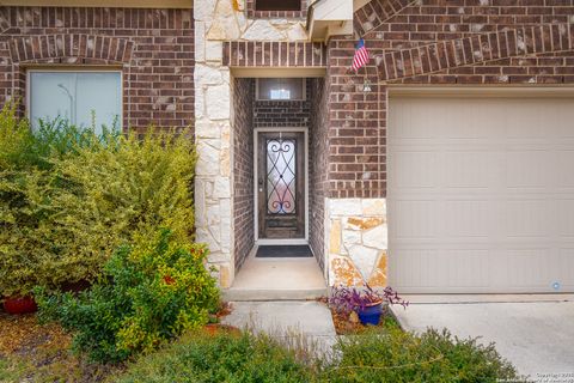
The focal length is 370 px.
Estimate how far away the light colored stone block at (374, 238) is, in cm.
371.9
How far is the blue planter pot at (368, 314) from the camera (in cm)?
336.3
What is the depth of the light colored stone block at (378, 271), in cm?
370.1
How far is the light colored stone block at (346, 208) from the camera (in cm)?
373.2
